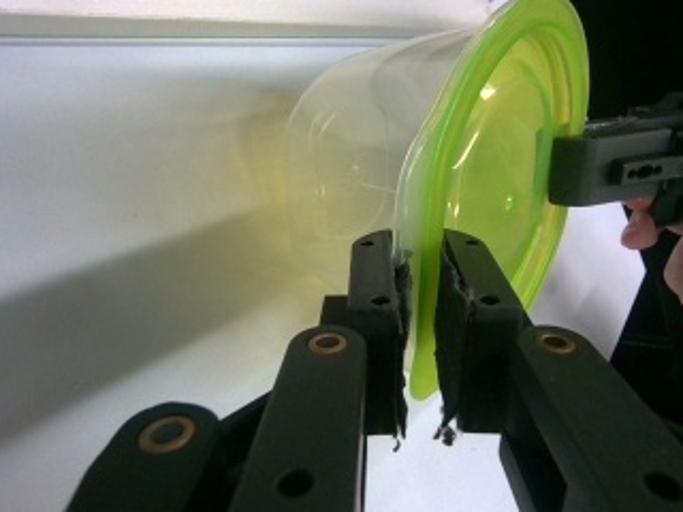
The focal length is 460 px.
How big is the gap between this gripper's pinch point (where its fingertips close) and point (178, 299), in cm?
6.5

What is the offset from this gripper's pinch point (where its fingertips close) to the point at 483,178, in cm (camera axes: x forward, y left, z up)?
(4.1, -3.1, 3.4)

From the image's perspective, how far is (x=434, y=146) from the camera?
97 mm

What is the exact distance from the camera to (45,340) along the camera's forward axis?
10.9cm

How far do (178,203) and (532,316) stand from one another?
212mm

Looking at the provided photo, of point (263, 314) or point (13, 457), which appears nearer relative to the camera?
point (13, 457)

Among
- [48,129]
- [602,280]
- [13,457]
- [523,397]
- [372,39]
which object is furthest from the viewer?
[602,280]

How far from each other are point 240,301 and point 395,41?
16.4cm

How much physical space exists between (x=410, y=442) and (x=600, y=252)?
11.49 inches

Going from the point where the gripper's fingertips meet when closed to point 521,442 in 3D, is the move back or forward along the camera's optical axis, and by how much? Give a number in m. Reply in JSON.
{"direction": "back", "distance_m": 0.042}

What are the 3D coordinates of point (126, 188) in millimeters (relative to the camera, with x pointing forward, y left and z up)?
(130, 58, 18)

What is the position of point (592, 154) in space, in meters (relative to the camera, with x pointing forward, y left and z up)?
(0.153, -0.086, 0.035)

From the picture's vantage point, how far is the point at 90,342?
11.4 centimetres

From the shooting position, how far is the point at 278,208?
163 mm

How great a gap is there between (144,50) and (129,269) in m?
0.069

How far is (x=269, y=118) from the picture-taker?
17.1cm

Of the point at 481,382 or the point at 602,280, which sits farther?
the point at 602,280

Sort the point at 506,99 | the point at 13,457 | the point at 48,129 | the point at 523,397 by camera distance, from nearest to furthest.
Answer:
the point at 523,397 → the point at 13,457 → the point at 48,129 → the point at 506,99

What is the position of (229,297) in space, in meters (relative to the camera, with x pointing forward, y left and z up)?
(0.142, 0.033, -0.013)

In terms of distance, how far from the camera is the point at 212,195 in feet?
0.481

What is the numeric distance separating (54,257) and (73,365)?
2.6 cm

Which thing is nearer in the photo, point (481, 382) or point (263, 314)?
point (481, 382)

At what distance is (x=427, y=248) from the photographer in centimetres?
10.0

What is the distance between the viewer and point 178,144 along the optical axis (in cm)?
14.4

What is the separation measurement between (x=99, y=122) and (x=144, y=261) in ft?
0.131

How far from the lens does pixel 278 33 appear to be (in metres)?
0.176

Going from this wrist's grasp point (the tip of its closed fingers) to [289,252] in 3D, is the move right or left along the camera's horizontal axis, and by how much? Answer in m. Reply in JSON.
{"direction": "left", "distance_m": 0.035}
